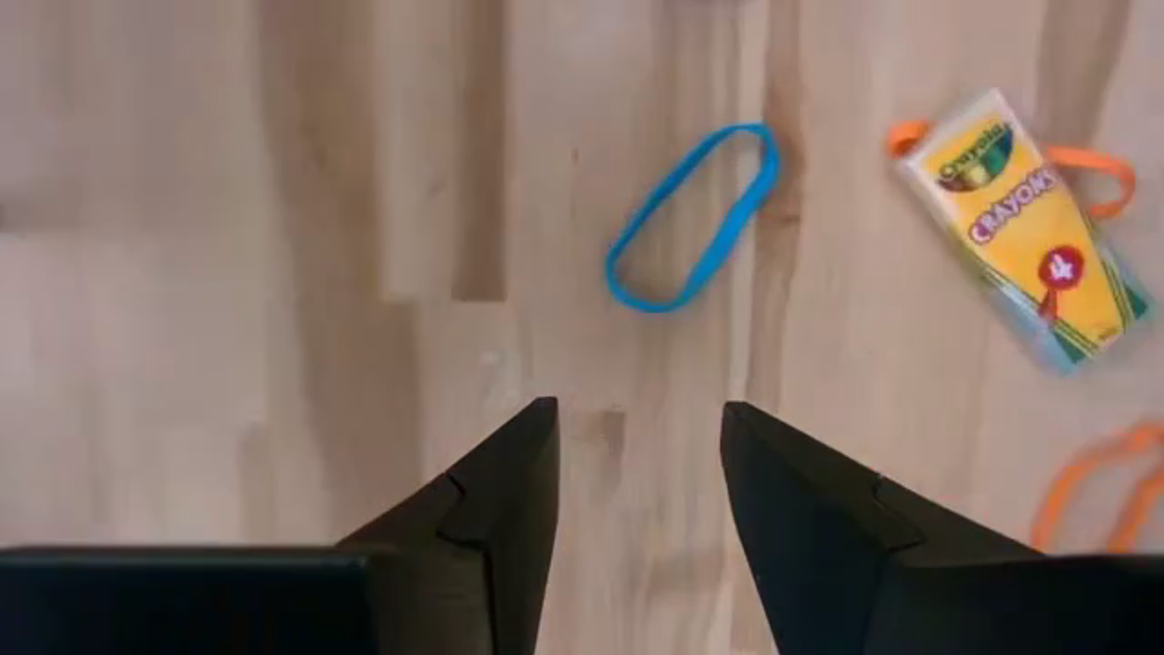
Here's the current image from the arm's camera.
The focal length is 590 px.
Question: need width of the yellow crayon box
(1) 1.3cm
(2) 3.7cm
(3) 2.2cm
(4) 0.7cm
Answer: 2

